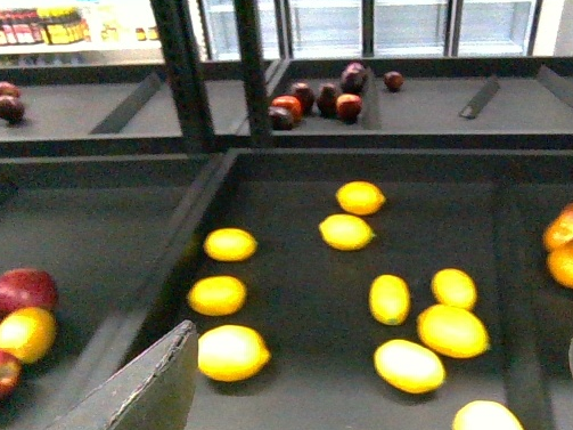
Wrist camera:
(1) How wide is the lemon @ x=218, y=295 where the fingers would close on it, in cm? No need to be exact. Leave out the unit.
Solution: 8
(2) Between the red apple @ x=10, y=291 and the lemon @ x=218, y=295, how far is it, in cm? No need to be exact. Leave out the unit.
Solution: 30
